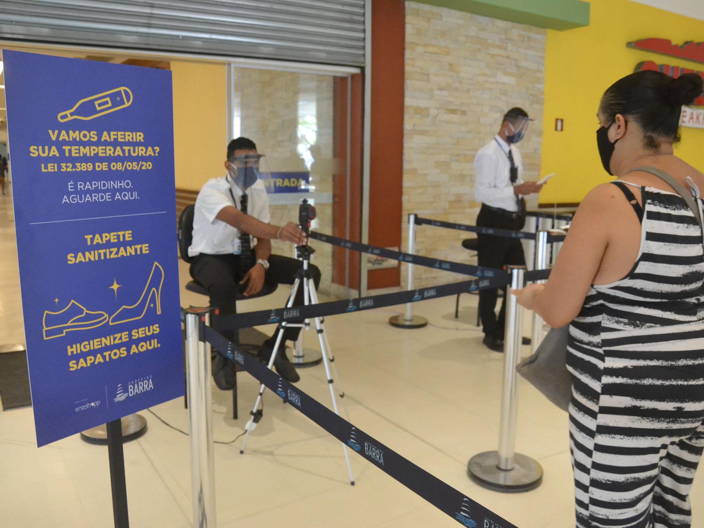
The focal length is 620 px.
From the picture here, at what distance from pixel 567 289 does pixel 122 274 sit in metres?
1.30

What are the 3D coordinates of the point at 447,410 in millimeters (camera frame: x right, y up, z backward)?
(558, -856, -3626)

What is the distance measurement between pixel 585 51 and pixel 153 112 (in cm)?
732

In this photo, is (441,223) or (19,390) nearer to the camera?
(19,390)

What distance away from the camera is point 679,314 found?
141 cm

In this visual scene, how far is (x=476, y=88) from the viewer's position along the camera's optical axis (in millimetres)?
6871

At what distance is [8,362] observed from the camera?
4380 mm

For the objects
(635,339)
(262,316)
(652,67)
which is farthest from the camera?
(652,67)

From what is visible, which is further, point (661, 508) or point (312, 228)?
point (312, 228)

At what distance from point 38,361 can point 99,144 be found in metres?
0.64

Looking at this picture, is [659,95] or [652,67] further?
[652,67]

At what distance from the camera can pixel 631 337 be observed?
4.57 ft

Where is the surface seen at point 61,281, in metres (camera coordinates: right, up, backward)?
(-0.83, -0.05, -1.77)

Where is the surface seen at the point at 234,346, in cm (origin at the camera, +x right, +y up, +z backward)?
(-36, -25, -187)

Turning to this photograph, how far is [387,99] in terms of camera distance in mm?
6165

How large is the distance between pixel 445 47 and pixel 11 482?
5.54 metres

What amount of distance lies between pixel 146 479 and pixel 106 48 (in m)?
3.25

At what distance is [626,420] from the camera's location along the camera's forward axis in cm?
141

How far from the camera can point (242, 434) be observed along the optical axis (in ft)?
10.7

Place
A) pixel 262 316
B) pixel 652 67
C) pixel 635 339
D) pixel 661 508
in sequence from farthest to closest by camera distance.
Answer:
1. pixel 652 67
2. pixel 262 316
3. pixel 661 508
4. pixel 635 339

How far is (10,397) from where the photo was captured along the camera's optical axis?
375 cm

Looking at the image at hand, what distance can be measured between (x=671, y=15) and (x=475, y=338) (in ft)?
21.8

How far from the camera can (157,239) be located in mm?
2017
